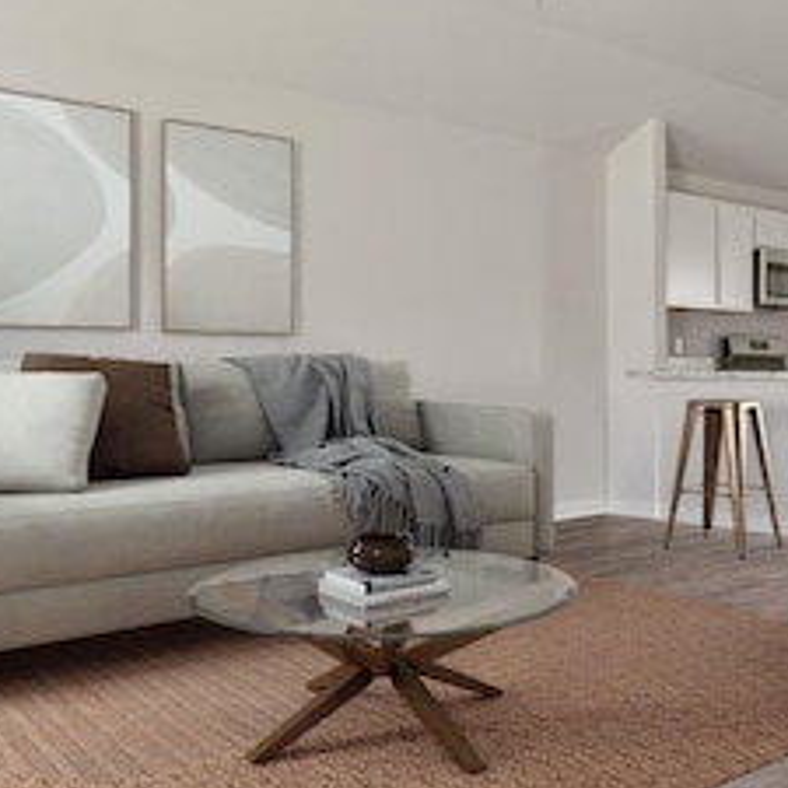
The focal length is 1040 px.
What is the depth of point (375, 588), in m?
2.34
